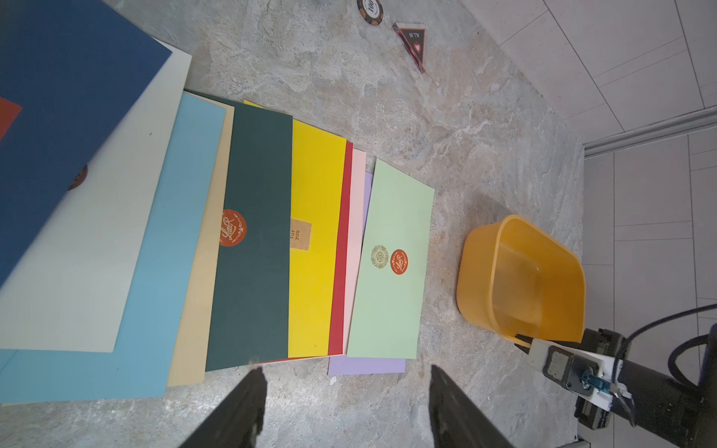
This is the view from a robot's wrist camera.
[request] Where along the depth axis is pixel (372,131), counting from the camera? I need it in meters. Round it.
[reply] Approx. 0.31 meters
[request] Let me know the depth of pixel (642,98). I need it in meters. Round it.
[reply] Approx. 0.55 meters
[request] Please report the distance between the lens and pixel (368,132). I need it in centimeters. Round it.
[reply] Approx. 30 centimeters
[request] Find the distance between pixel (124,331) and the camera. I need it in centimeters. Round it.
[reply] Approx. 18 centimeters
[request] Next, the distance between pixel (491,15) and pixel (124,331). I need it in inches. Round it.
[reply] Approx. 26 inches
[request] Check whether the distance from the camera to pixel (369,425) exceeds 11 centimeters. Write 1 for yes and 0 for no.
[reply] 1
